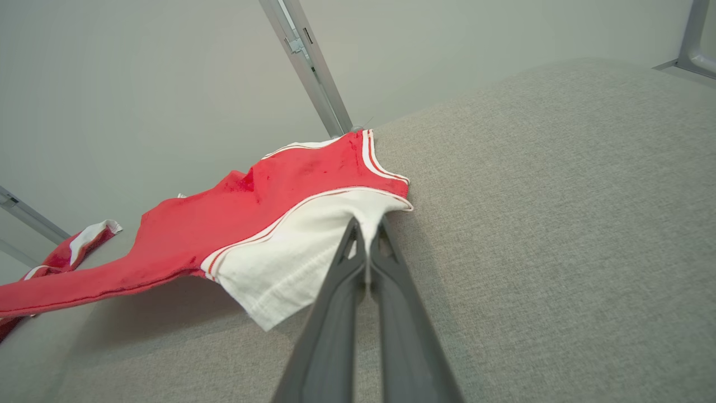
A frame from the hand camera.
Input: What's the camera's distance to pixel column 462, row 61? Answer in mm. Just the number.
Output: 599
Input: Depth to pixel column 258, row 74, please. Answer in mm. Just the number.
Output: 597
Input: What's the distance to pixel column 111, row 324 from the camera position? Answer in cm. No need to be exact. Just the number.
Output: 29
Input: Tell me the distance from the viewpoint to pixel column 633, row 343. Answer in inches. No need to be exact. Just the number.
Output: 5
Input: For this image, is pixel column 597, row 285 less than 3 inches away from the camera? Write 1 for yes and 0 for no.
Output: 0
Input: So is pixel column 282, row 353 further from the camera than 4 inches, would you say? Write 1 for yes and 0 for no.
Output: 1
